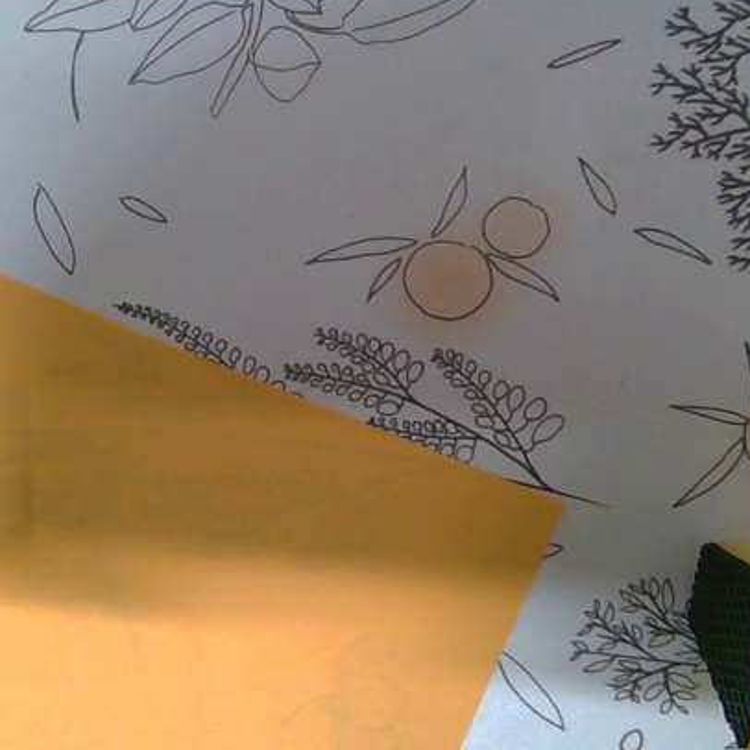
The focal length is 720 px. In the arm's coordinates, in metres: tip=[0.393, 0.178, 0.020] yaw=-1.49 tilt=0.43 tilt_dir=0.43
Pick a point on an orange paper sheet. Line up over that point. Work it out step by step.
Orange paper sheet: pixel (224, 566)
Where the gripper would land: (346, 560)
Gap right in the image ≈ -0.018 m
Gap up in the image ≈ -0.002 m
Image right, in the arm's axes = (cos(yaw), sin(yaw)) = (cos(-1.49), sin(-1.49)) = (0.081, -0.997)
Image up, in the arm's axes = (-sin(yaw), cos(yaw)) = (0.997, 0.081)
Move = gap right × image right + gap up × image up = -0.018 × (0.081, -0.997) + (-0.002) × (0.997, 0.081) = (-0.003, 0.018) m
Goal = tip + move = (0.393, 0.178) + (-0.003, 0.018) = (0.390, 0.196) m
Distance to move = √((-0.003)² + 0.018²) = 0.018 m
Already lined up (within 0.02 m)? 0.018 < 0.02, so yes
